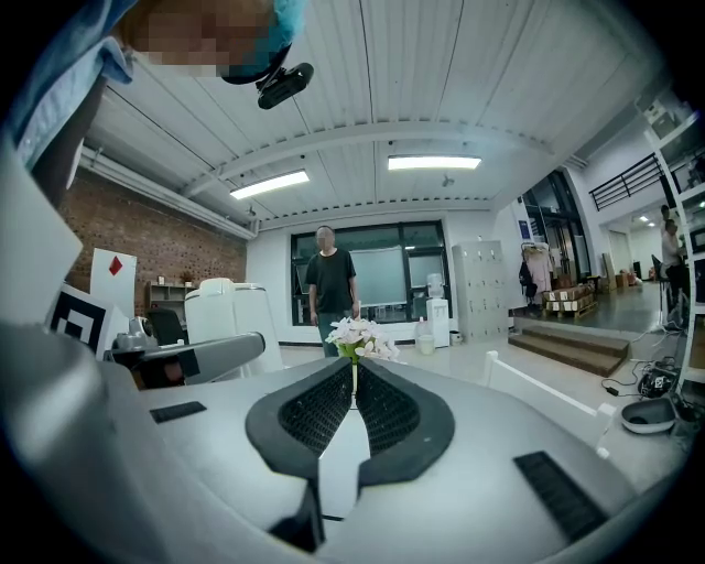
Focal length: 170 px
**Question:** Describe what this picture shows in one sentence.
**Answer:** A wide-angle view over a gripper with black mesh-textured fingers holding white flowers, in a large white-ceilinged room with a person in a dark T-shirt standing in front of a window.

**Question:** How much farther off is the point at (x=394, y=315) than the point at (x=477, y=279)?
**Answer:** Seen from the camera, the point at (x=394, y=315) lies further off than the point at (x=477, y=279) by about 2.9 feet.

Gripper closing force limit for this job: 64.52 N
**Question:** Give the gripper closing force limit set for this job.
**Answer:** 64.52 N

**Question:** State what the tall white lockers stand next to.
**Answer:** The lockers stand next to the water dispenser, to its right.

